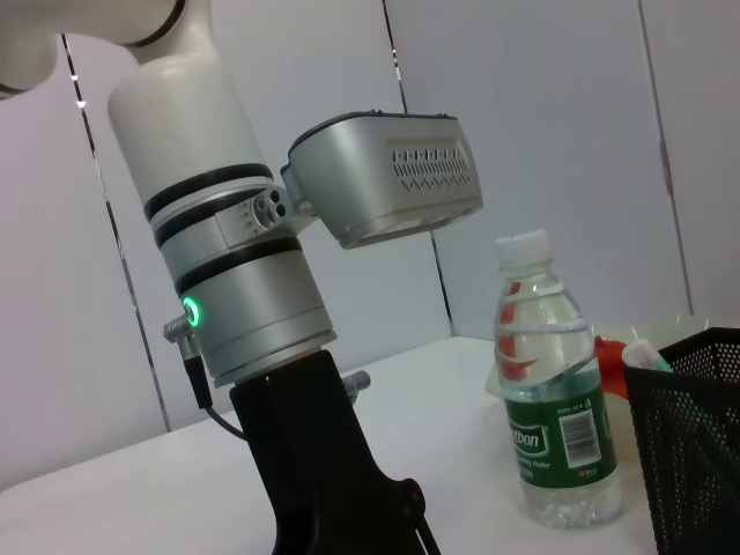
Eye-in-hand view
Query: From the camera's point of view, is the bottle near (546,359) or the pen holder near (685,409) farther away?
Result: The bottle.
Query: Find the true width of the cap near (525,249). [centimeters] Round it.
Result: About 2 cm.
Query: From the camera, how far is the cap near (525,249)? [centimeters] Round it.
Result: About 41 cm.
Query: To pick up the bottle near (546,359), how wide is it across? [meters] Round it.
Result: About 0.06 m.
